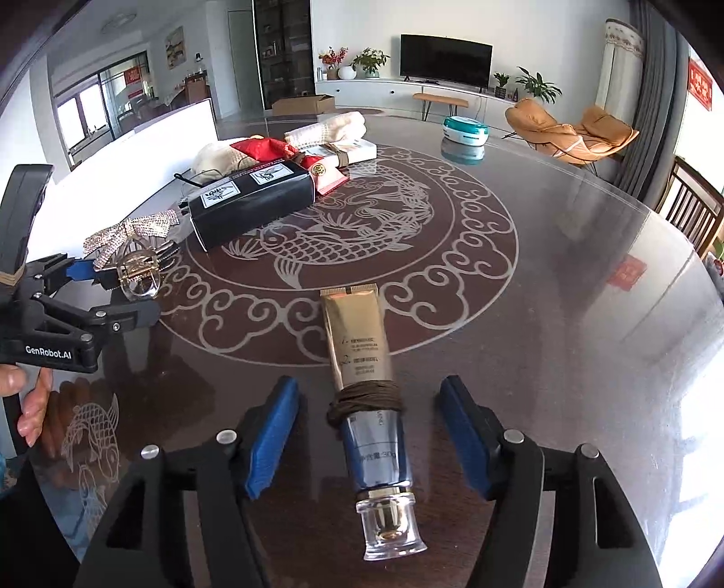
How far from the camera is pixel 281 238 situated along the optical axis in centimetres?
21.7

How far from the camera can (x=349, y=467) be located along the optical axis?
89 mm

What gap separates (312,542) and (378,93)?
317.7 centimetres

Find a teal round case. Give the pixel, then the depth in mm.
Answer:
(466,129), 365 mm

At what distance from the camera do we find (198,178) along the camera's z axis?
0.29m

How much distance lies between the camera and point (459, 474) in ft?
0.33

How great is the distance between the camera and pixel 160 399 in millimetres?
125

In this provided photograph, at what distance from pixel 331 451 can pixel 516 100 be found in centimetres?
311.9

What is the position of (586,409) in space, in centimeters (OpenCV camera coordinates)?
(13.1, 6.5, 11.2)

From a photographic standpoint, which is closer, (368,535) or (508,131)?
(368,535)

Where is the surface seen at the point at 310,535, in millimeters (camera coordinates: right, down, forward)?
(-23, 102, 84)

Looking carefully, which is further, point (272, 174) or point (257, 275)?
point (272, 174)

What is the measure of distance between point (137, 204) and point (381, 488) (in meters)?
0.45

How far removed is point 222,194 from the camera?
0.20m

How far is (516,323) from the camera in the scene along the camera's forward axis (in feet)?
0.51

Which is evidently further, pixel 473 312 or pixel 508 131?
pixel 508 131

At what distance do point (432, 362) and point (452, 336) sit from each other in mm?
21

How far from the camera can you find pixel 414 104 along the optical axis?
7.559 ft
